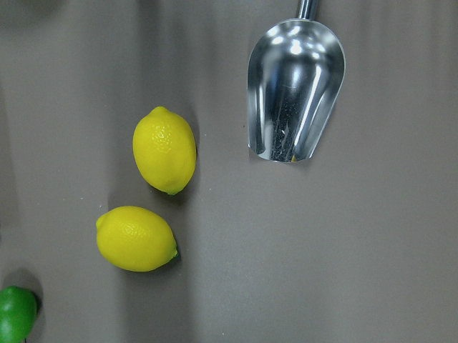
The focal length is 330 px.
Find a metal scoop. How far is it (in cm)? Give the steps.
Location: (296, 67)
Opposite edges: (296, 18), (296, 160)
Span in the image = 160 - 18 = 142 px
Real span: about 14.6 cm
Distance from the camera = focal length * real span / span in the image = 330 * 14.6 / 142 = 33.9 cm
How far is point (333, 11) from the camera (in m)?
0.364
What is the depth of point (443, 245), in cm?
39.2
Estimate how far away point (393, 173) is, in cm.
38.4
